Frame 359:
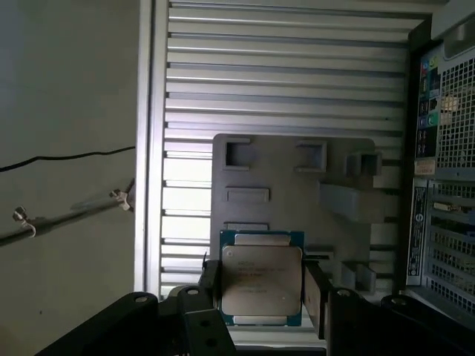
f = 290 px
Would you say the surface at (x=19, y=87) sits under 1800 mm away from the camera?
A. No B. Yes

B.

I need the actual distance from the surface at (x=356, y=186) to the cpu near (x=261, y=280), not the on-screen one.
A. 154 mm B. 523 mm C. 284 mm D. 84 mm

C.

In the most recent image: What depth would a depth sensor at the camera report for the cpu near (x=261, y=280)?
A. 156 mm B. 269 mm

A.

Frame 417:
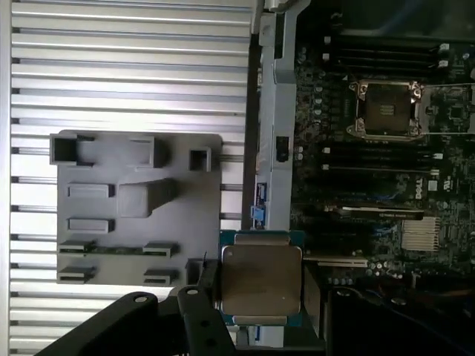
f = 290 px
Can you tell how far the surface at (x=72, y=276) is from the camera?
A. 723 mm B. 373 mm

B.

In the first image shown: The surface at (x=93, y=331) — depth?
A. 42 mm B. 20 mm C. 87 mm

C.

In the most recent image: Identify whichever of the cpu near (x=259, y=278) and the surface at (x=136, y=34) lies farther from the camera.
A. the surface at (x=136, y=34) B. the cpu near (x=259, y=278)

A.

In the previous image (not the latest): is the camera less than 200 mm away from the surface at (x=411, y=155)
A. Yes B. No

B.

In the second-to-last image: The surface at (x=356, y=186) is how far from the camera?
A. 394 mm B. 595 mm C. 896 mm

A.

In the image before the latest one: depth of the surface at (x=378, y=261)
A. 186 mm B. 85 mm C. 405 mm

C.

